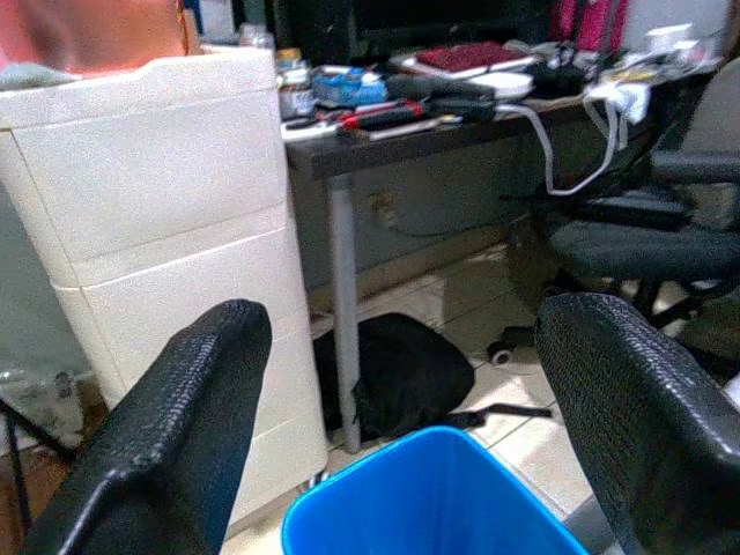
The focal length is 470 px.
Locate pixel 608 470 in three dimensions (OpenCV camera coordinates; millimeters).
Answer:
(37, 31, 74)

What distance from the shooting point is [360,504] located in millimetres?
600

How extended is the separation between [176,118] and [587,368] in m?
0.535

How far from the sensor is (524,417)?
1.041 m

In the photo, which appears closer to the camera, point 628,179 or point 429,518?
point 429,518

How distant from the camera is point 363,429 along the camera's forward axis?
95.5 centimetres

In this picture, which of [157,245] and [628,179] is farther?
[628,179]

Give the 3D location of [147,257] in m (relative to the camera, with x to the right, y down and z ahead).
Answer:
(-0.266, -0.023, 0.552)

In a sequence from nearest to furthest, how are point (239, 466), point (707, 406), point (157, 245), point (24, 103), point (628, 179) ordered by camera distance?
1. point (707, 406)
2. point (239, 466)
3. point (24, 103)
4. point (157, 245)
5. point (628, 179)

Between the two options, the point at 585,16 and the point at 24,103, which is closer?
the point at 24,103

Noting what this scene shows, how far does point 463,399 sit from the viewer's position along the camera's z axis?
105.7cm

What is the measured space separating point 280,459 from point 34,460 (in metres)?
0.530

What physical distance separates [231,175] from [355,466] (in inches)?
15.11

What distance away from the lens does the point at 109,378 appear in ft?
1.950

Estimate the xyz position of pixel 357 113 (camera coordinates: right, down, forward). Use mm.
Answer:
(-23, -232, 672)

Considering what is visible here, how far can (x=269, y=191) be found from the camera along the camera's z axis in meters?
0.611

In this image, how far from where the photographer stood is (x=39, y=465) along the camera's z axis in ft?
3.113

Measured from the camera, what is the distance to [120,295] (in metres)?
0.552

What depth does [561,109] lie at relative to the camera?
81.5cm

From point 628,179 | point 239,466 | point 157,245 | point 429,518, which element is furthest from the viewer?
point 628,179

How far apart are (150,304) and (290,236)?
201 mm

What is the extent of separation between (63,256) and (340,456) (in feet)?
2.195

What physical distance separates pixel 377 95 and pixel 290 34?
265mm
